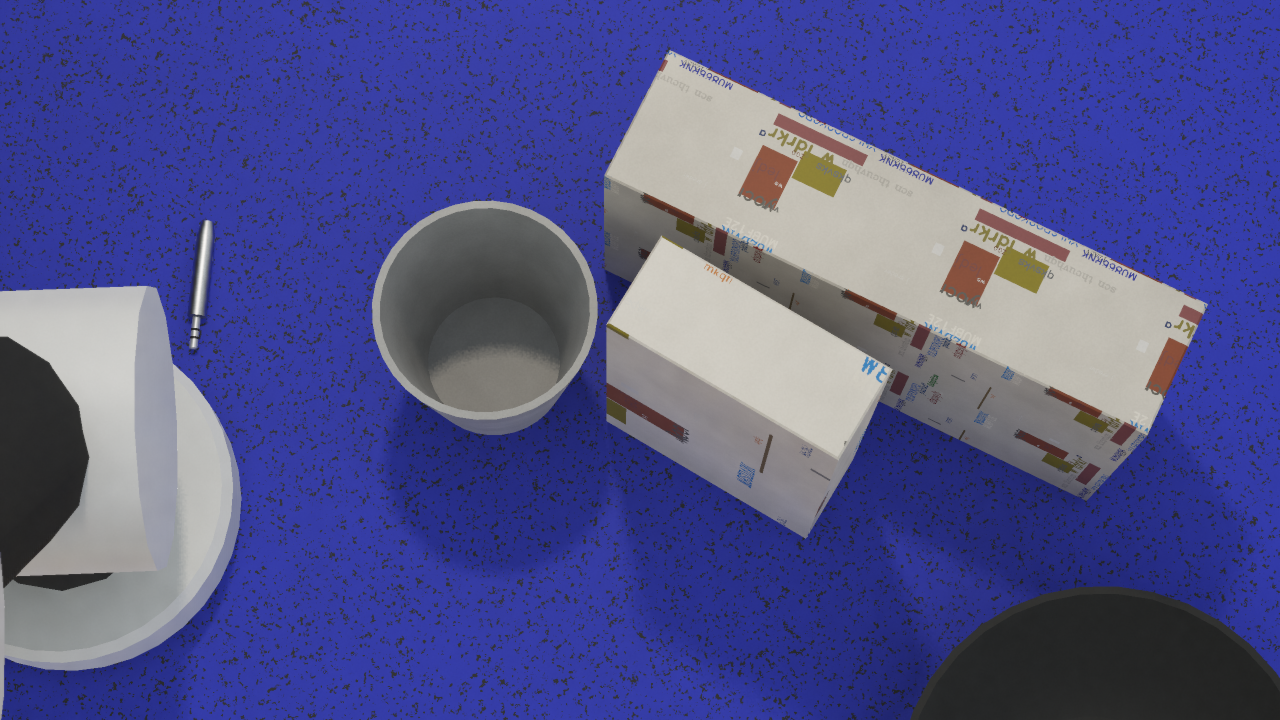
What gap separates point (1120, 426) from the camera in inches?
42.38

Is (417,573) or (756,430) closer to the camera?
(756,430)

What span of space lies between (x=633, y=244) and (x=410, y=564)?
16.3cm

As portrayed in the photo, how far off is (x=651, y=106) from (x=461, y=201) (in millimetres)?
162

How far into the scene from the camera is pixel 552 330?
1.22m

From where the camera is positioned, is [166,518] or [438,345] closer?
[166,518]

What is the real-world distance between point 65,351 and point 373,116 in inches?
10.46

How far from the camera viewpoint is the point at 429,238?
3.749 ft

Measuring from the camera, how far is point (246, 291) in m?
1.22

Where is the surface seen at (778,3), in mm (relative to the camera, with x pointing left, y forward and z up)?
(-60, 1254, 153)

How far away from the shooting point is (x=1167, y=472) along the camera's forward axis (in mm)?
1211

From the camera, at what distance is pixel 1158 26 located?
4.112ft

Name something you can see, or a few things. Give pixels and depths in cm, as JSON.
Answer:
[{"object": "box", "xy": [737, 386], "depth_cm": 103.7}]

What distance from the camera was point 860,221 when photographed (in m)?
1.09

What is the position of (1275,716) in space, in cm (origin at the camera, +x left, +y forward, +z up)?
(-25.2, 115.5, -14.1)

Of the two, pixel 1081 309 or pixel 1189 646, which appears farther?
pixel 1189 646

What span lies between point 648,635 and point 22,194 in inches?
12.73

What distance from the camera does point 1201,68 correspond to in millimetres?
1249
